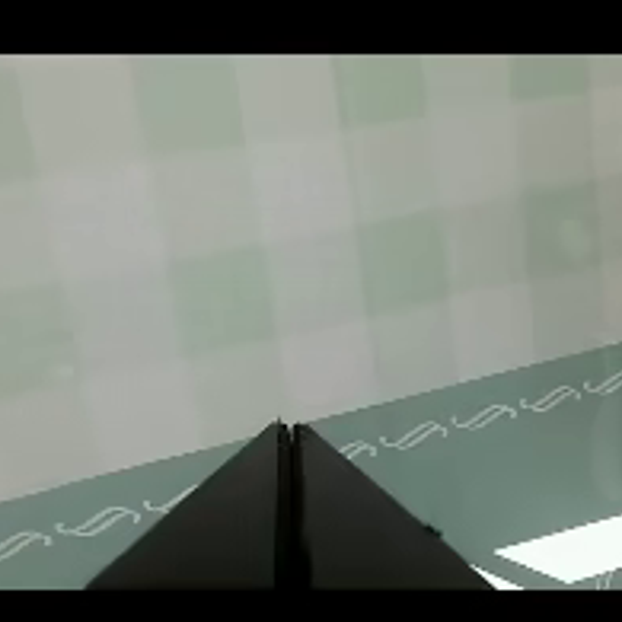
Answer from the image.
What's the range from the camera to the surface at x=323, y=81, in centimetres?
30.8 cm.
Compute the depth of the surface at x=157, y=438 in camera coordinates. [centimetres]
30.8 cm.
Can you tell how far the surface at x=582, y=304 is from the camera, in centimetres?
35.9 cm.
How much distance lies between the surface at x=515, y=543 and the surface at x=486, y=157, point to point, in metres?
0.183 m.
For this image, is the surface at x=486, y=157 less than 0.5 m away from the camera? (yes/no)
Yes.
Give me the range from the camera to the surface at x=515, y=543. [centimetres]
36.6 cm.
